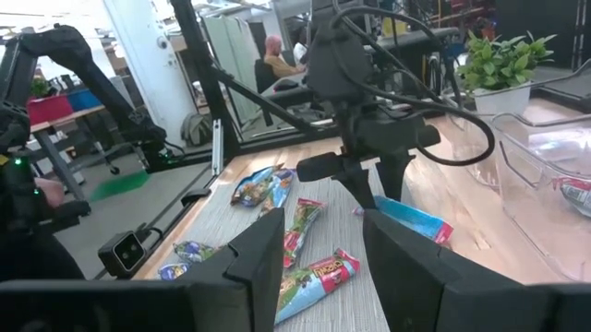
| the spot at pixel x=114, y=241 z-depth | 16.5 in |
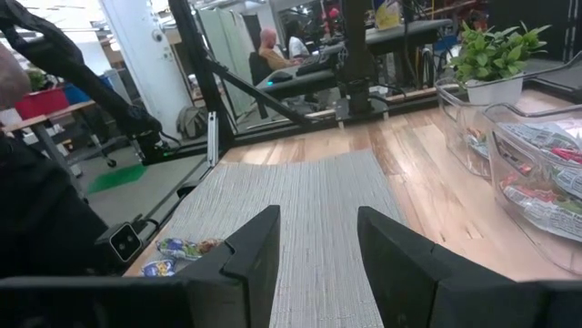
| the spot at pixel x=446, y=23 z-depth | 41.5 in |
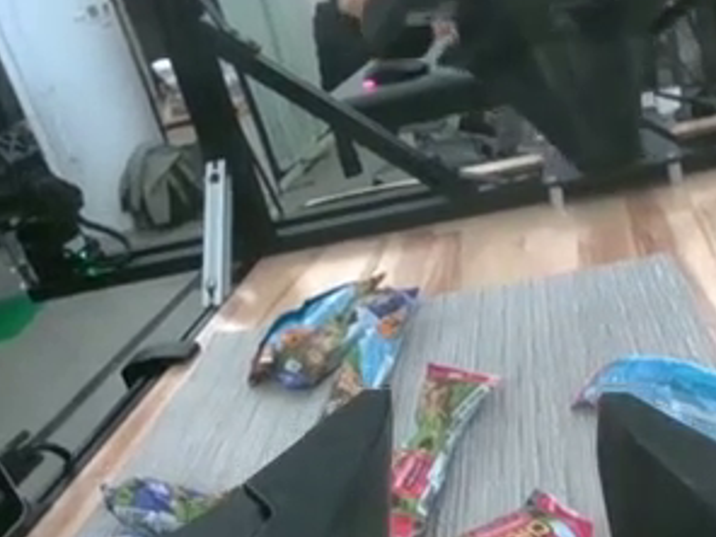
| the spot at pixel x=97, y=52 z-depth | 157.8 in |
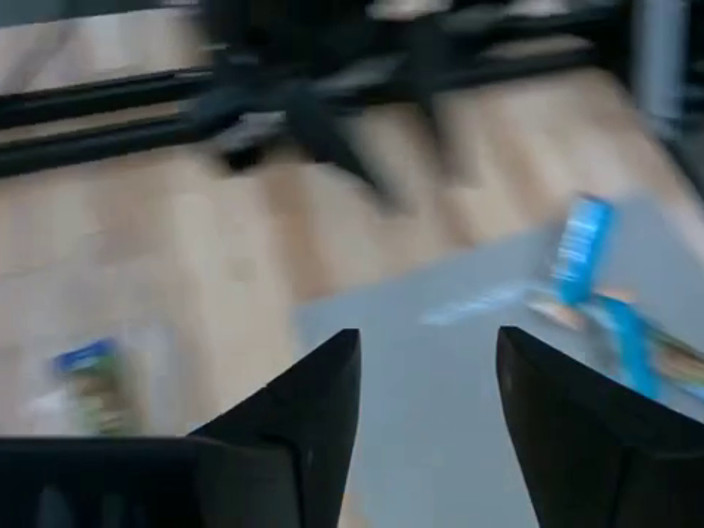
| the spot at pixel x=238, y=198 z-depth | 16.9 in |
